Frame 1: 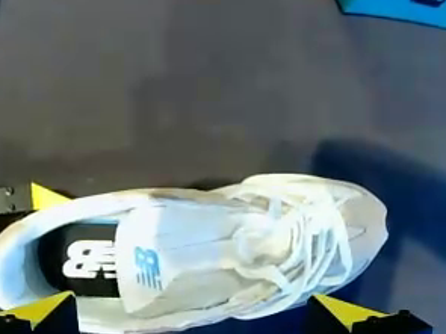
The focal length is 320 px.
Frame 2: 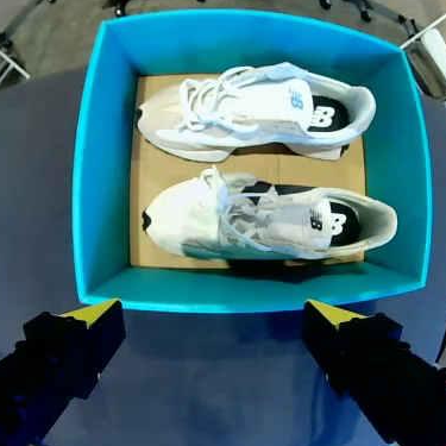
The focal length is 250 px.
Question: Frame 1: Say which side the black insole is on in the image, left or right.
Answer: Left.

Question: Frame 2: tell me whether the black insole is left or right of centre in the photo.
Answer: Right.

